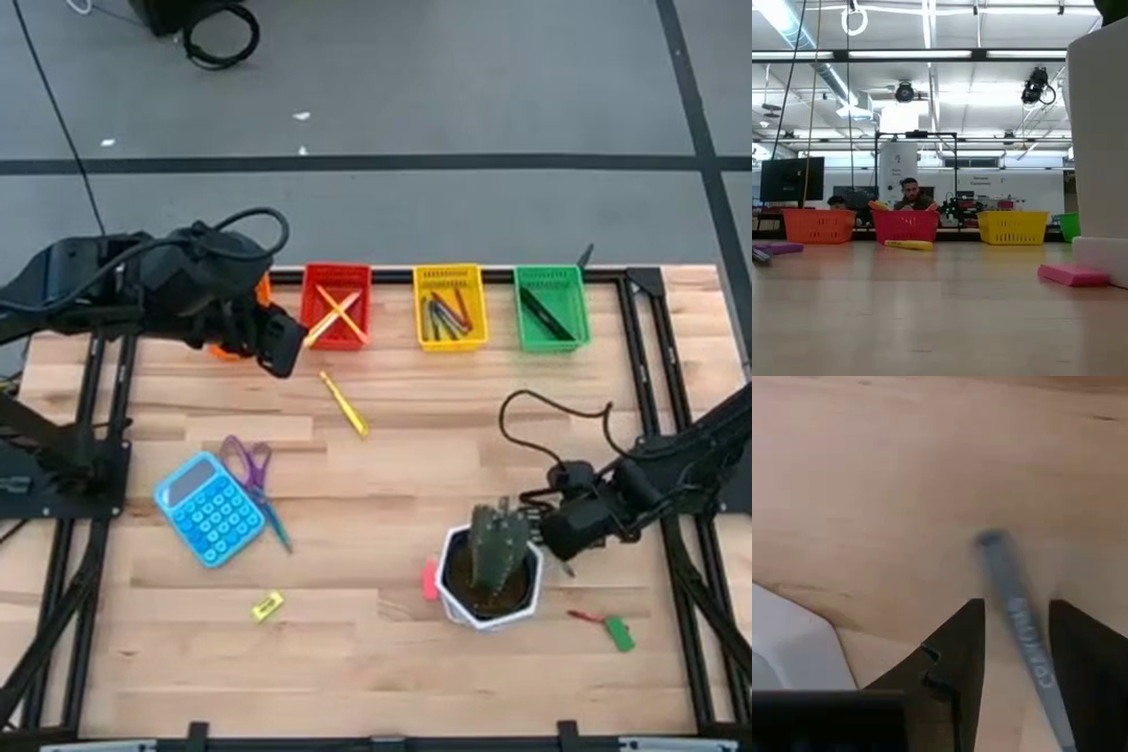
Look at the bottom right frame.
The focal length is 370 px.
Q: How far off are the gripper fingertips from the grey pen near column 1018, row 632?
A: 6 millimetres.
